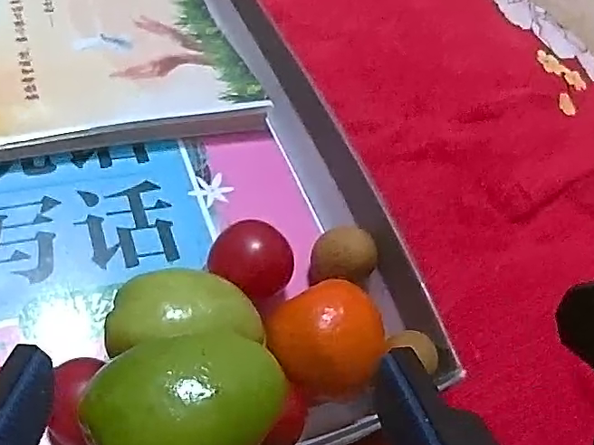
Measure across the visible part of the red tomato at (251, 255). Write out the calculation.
Physical span ≈ 3.0 cm
Edge pixels: (220, 235), (289, 280)
Span in pixels = √((289 - 220)² + (280 - 235)²) = 82 px
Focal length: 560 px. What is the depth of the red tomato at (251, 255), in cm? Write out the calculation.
Distance from the camera = focal length · physical span / span in pixels = 560 · 3.0 / 82 = 20.5 cm
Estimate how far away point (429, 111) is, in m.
0.30
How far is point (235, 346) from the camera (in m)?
0.14
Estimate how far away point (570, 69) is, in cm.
36.2
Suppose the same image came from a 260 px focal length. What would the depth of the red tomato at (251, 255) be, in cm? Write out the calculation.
Distance from the camera = focal length · physical span / span in pixels = 260 · 3.0 / 82 = 9.5 cm
